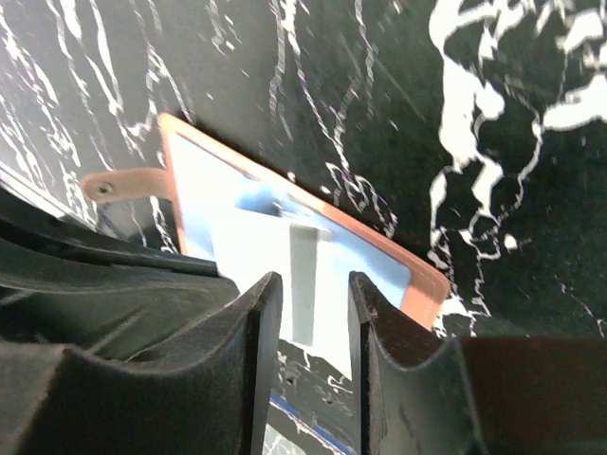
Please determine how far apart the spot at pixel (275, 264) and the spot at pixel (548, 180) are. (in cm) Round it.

approx. 12 centimeters

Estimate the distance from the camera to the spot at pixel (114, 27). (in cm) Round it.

approx. 21 centimeters

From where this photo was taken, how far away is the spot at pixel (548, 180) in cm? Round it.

approx. 11 centimeters

